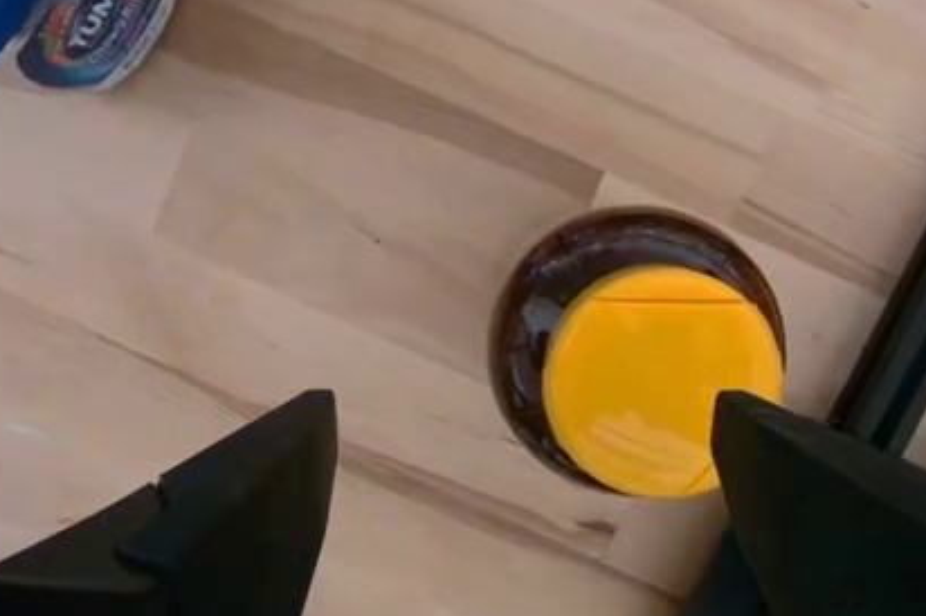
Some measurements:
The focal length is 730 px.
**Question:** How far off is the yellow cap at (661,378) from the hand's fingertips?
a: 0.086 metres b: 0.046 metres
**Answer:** b

